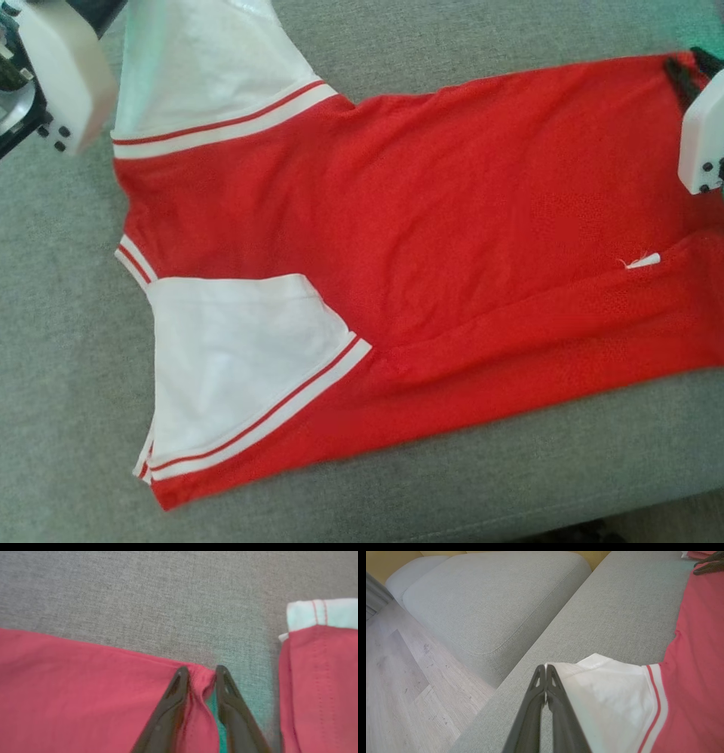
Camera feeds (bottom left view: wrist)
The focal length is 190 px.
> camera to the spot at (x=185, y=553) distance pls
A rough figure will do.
Roughly 147 millimeters.
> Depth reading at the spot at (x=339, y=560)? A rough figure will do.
Roughly 164 millimeters.
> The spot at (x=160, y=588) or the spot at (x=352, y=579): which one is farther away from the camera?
The spot at (x=352, y=579).
